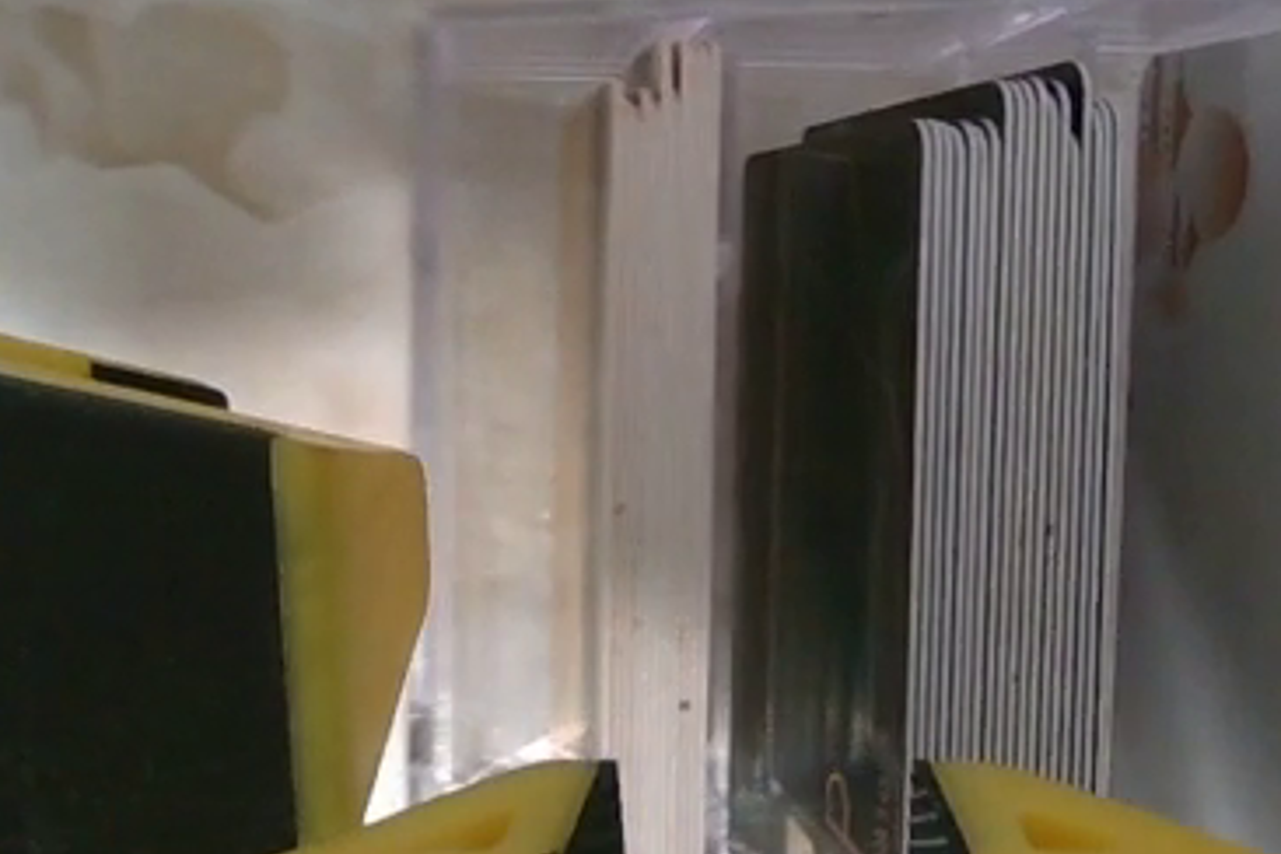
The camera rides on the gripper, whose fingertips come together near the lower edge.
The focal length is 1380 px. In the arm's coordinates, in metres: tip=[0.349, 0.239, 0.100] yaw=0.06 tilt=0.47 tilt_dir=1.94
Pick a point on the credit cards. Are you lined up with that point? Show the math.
Credit cards: pixel (1041, 470)
Going straight down, the gripper lands at: (821, 699)
Gap right in the picture ≈ 0.018 m
Gap up in the picture ≈ 0.022 m
Picture right, in the arm's axes = (cos(yaw), sin(yaw)) = (cos(0.06), sin(0.06)) = (0.998, 0.060)
Picture up, in the arm's axes = (-sin(yaw), cos(yaw)) = (-0.060, 0.998)
Move = gap right × picture right + gap up × picture up = 0.018 × (0.998, 0.060) + 0.022 × (-0.060, 0.998) = (0.017, 0.023) m
Goal = tip + move = (0.349, 0.239) + (0.017, 0.023) = (0.366, 0.262) m
Distance to move = √(0.017² + 0.023²) = 0.029 m
Lined up (within 0.02 m)? 0.029 ≥ 0.02, so no
